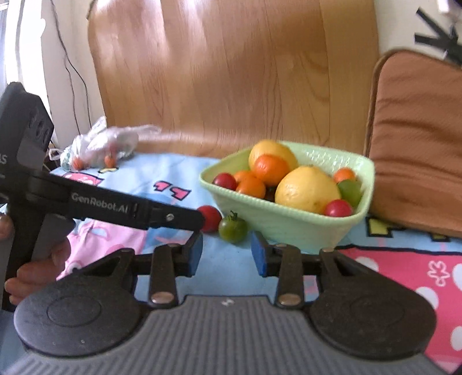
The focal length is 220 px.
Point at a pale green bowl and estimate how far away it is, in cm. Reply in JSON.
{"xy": [292, 228], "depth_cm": 16.9}
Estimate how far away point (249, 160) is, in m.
0.28
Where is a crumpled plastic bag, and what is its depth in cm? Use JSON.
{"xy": [101, 147], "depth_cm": 44.1}
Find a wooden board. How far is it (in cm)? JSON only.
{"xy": [231, 72], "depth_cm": 36.1}
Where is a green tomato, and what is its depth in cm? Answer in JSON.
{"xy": [232, 228], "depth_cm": 19.7}
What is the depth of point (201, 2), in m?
0.30
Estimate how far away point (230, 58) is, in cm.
34.4
